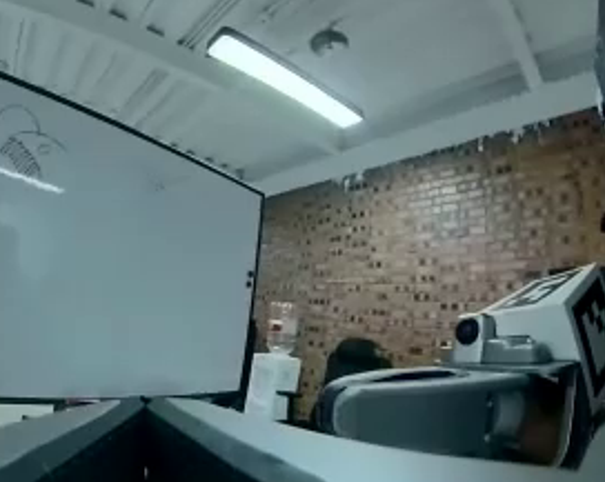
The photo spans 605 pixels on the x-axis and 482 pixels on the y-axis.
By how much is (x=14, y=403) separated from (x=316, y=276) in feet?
8.868

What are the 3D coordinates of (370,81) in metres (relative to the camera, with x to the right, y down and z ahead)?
(0.570, -1.182, 2.576)

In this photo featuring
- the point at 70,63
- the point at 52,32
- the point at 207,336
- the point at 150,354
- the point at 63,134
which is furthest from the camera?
the point at 70,63

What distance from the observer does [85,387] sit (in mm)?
778

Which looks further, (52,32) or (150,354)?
(52,32)

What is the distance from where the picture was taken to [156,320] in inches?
40.06

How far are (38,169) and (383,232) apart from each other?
8.300 feet

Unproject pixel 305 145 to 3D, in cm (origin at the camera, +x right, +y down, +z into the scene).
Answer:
(6.5, -98.8, 359.0)

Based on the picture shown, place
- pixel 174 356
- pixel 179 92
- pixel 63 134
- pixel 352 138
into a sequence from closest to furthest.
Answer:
1. pixel 63 134
2. pixel 174 356
3. pixel 179 92
4. pixel 352 138

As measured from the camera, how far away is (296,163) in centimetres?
365.8

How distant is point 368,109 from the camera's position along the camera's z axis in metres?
2.961

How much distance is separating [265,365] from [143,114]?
2558 millimetres

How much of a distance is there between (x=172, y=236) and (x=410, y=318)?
6.489 ft

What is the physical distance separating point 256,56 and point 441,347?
2.132m

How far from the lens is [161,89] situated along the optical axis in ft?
8.238

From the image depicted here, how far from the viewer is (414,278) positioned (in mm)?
2604

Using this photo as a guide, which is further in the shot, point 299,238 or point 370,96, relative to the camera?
point 299,238

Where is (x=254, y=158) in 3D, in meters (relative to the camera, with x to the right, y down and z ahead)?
(-0.519, -0.963, 3.923)

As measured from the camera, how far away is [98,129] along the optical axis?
2.804 feet

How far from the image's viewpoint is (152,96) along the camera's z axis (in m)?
2.578

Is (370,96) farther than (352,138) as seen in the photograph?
No

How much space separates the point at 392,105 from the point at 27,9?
2.773 meters

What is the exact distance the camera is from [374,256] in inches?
112.20
